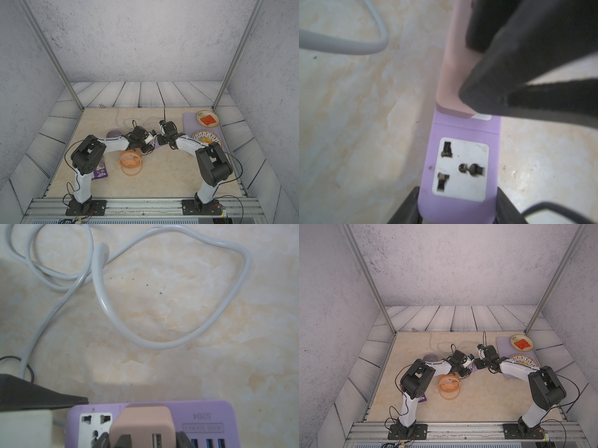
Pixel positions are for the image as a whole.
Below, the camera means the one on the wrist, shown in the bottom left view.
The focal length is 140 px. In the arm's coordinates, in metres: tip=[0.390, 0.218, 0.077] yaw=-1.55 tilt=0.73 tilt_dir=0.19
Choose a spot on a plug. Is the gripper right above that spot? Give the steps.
Plug: at (146, 420)
Going straight down, the gripper lands at: (144, 431)
Offset right in the picture ≈ 0.004 m
Offset up in the picture ≈ 0.009 m
Picture right, in the arm's axes = (cos(yaw), sin(yaw)) = (cos(-1.55), sin(-1.55)) = (0.021, -1.000)
Picture up, in the arm's axes = (-sin(yaw), cos(yaw)) = (1.000, 0.021)
Move = offset right · picture right + offset up · picture up = 0.004 · (0.021, -1.000) + 0.009 · (1.000, 0.021) = (0.009, -0.004) m
Target = tip + move = (0.390, 0.218) + (0.009, -0.004) = (0.399, 0.214) m
Distance to move = √(0.009² + (-0.004)²) = 0.010 m
Lined up (within 0.02 m)? 0.010 < 0.02, so yes
